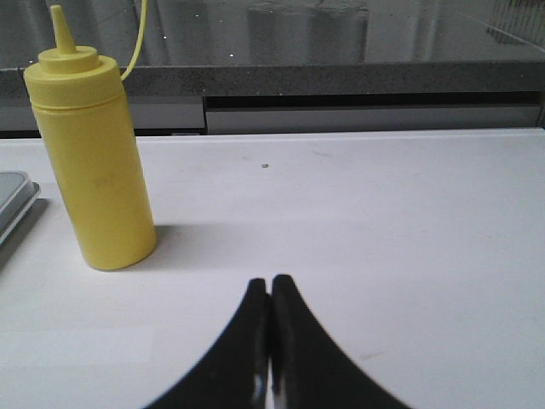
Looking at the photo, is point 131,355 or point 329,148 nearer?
point 131,355

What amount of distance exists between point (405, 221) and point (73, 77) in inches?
12.08

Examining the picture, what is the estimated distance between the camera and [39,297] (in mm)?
330

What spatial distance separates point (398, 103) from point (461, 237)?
10.17 inches

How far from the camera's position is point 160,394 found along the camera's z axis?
0.852ft

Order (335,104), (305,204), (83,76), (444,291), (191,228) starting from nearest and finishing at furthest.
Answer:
(83,76)
(444,291)
(191,228)
(305,204)
(335,104)

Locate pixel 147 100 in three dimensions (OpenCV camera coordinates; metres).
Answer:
(-0.162, -0.125, 0.558)

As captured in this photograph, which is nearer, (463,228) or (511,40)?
(463,228)

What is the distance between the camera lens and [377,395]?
6.4 cm

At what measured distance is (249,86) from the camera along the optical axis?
538mm

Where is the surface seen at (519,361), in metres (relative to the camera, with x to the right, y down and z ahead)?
(0.161, 0.108, 0.273)

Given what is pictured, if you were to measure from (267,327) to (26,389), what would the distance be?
0.250 metres

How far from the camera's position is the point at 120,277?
0.347 metres

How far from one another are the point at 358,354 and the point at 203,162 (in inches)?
12.31

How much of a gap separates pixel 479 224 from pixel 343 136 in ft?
0.738

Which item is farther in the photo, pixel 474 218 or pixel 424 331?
pixel 474 218

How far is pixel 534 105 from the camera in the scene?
57.3cm

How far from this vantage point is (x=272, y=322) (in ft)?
0.295

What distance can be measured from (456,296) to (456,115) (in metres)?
0.338

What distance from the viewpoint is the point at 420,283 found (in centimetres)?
33.5

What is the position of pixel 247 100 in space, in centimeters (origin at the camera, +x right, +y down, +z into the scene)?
(-3.1, -12.9, 58.0)

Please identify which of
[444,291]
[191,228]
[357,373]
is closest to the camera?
[357,373]

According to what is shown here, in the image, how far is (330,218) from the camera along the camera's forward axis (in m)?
0.413
